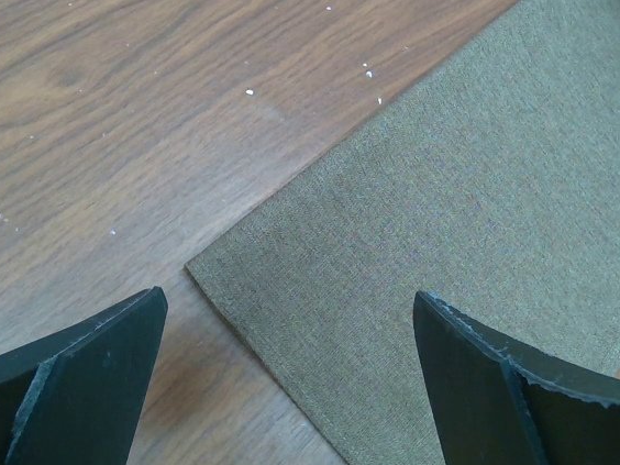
Depth of the napkin at (471, 184) from the viewer in meters? Return JSON. -> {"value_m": 0.286}
Depth of the spot at (544, 55) from the viewer in meters? Return JSON. -> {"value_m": 0.335}
Depth of the spot at (371, 320) from the viewer in meters? Return JSON. -> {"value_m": 0.245}
Depth of the spot at (365, 10) from the viewer in meters? Return JSON. -> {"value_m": 0.292}
Depth of the spot at (95, 402) from the viewer in meters? Return JSON. -> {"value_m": 0.100}
Depth of the spot at (97, 390) from the viewer in meters? Return JSON. -> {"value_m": 0.101}
Kindly provide the distance between the spot at (371, 320) and the napkin at (471, 184). [meters] Return JSON. -> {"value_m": 0.118}
I'd like the distance from the camera to the spot at (240, 165). [meters] Return JSON. -> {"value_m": 0.242}
